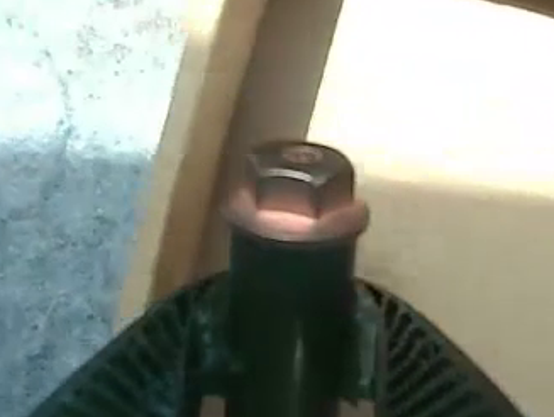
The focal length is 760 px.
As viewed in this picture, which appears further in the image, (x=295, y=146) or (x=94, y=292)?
(x=94, y=292)

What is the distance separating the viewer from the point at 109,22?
16.7 cm

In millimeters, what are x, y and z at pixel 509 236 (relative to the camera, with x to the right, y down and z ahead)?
(51, 6, 166)

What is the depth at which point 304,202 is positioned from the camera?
0.326 feet

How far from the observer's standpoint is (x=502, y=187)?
0.165 meters

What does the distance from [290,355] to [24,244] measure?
0.087 m

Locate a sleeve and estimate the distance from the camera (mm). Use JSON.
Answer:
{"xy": [282, 378], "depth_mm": 108}

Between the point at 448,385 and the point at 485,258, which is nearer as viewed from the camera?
the point at 448,385

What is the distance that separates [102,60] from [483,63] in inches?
3.27

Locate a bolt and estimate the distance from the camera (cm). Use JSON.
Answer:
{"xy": [295, 194], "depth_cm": 9.9}

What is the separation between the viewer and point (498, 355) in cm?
16.8

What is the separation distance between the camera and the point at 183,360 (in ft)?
0.335

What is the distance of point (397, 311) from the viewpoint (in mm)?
118

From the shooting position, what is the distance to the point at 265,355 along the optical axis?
0.108 m

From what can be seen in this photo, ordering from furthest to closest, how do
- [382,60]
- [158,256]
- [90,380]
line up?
[382,60]
[158,256]
[90,380]

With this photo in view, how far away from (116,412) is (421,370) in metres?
0.040

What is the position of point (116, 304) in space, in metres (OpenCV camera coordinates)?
(-0.035, 0.021, 0.172)

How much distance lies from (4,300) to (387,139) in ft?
0.297

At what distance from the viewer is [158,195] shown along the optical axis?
0.117 meters
